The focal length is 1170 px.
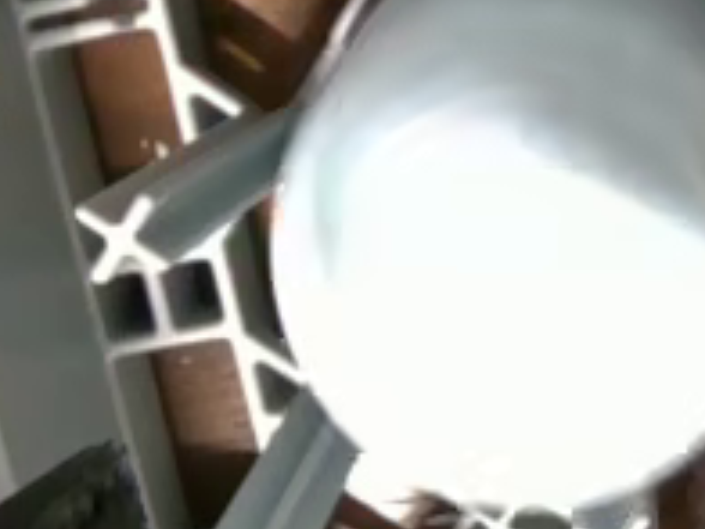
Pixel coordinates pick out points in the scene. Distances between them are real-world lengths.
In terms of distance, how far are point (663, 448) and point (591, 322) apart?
1.8cm

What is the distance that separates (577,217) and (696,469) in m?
0.126

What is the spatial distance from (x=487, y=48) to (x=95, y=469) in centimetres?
5.5

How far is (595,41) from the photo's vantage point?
0.120 meters

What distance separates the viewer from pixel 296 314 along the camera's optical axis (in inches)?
5.16

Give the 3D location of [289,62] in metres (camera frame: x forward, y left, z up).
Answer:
(0.233, 0.012, 0.040)

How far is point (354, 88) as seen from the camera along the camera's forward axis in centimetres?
12.5

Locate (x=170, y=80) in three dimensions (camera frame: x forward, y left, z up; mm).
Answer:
(224, 33, 35)

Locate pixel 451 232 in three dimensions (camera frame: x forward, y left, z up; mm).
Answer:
(119, -10, 3)

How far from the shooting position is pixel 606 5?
123 mm

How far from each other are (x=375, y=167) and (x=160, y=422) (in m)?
0.148

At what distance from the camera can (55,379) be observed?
0.226m

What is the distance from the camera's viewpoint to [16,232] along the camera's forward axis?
221mm

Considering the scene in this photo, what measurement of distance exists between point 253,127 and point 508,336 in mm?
70

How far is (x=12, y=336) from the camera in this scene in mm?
216

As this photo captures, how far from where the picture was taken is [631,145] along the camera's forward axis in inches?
4.53

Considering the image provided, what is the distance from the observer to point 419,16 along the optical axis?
0.415ft
